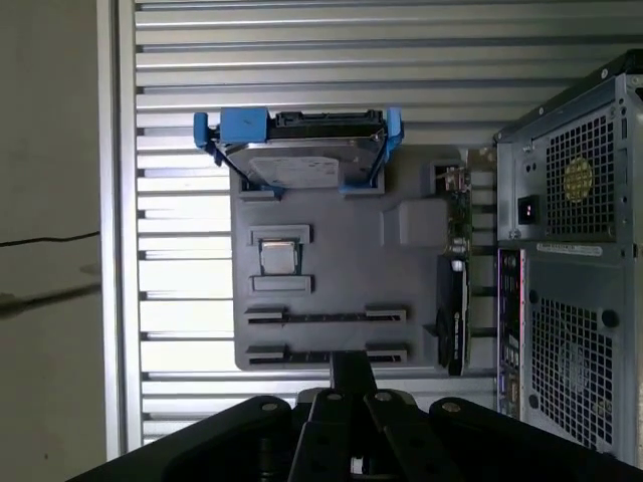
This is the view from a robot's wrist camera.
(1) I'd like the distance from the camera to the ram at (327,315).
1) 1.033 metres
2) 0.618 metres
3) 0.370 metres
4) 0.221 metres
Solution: 3)
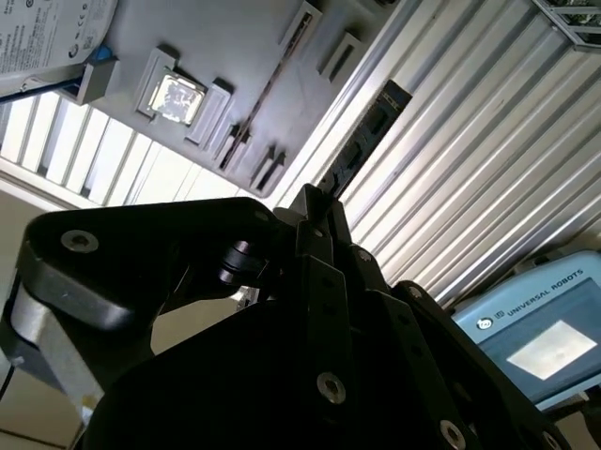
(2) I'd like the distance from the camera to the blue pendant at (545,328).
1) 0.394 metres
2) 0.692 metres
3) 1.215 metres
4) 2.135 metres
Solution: 1)
